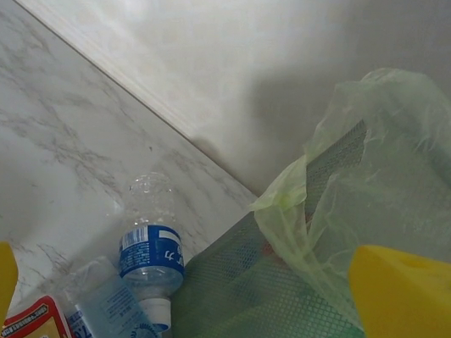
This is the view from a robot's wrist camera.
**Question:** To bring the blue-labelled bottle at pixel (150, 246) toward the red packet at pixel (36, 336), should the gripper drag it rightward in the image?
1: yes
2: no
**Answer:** 2

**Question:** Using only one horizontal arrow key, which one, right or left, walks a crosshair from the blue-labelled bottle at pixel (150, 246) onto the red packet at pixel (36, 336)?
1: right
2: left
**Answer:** 2

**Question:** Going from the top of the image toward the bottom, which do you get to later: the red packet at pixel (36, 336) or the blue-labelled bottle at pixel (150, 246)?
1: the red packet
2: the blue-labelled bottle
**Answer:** 1

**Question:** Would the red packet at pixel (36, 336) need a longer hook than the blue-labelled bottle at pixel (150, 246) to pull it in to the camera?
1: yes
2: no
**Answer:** 2

